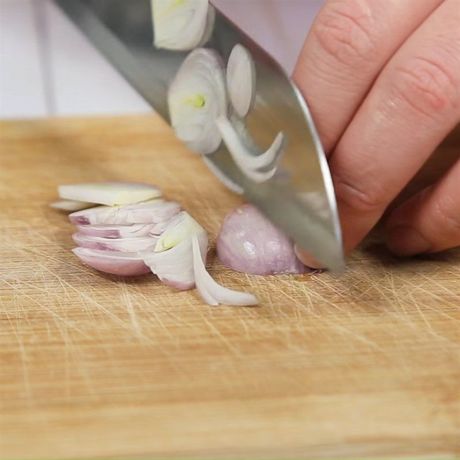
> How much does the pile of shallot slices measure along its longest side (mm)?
I make the pile of shallot slices about 69 mm.
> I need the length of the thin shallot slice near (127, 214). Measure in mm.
34 mm end to end.
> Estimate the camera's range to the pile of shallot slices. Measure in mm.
The camera is 285 mm from the pile of shallot slices.
